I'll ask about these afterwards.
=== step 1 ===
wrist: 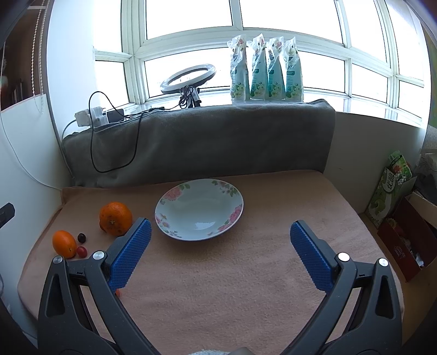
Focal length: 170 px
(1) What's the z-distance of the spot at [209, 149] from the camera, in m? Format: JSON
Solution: {"value_m": 0.384}
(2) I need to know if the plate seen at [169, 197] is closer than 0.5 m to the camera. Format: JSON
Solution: {"value": true}
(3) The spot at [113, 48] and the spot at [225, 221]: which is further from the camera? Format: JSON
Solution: {"value": "spot at [113, 48]"}
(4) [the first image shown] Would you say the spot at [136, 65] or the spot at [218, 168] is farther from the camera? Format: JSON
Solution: {"value": "spot at [136, 65]"}
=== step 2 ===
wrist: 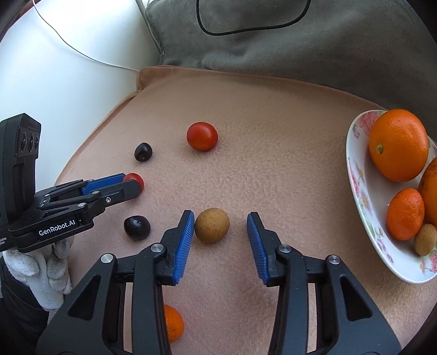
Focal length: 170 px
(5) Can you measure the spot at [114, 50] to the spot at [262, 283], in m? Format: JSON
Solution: {"value_m": 0.445}
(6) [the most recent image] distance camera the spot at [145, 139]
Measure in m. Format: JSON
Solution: {"value_m": 0.222}
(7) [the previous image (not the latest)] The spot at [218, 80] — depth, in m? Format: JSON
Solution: {"value_m": 1.008}
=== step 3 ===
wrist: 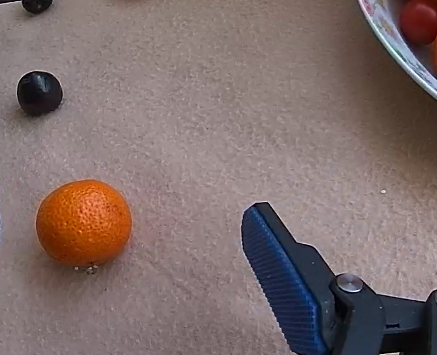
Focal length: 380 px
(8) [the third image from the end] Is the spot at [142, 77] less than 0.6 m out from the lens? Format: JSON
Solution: {"value": false}
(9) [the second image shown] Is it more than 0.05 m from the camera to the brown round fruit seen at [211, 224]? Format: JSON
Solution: {"value": true}
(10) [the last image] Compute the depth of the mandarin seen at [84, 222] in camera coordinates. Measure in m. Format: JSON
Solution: {"value_m": 0.125}
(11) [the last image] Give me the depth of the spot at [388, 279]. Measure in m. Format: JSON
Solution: {"value_m": 0.138}
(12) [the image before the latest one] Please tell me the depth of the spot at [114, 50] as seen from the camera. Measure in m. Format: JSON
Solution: {"value_m": 0.231}
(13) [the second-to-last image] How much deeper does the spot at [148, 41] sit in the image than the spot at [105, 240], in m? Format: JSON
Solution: {"value_m": 0.132}
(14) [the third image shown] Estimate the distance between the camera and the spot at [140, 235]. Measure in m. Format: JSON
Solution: {"value_m": 0.152}
